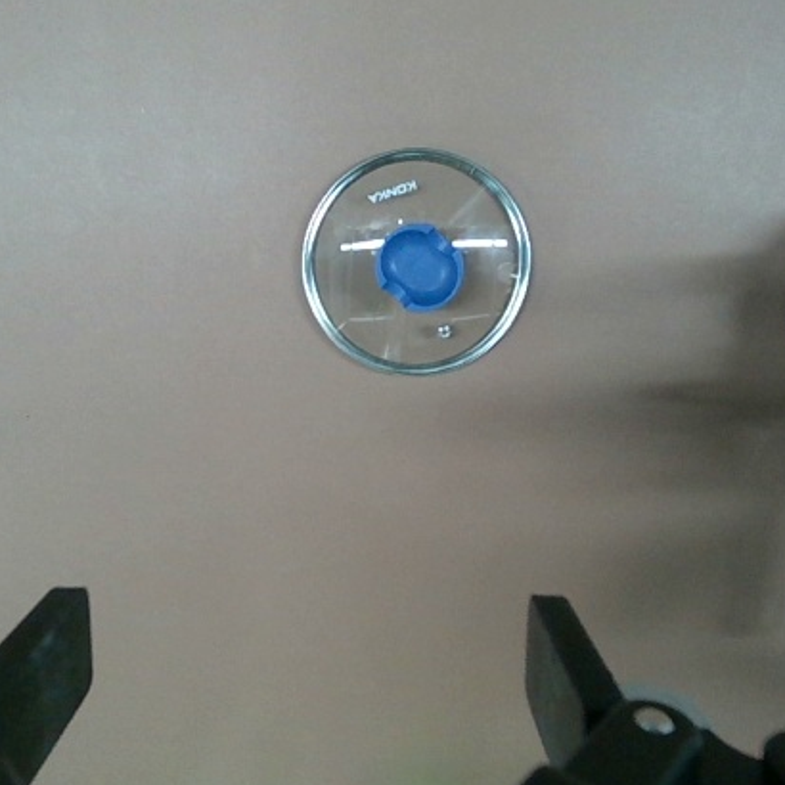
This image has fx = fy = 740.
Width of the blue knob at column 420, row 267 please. Probably around 6.1 centimeters.
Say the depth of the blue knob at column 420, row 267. It's 51.4 centimeters away.
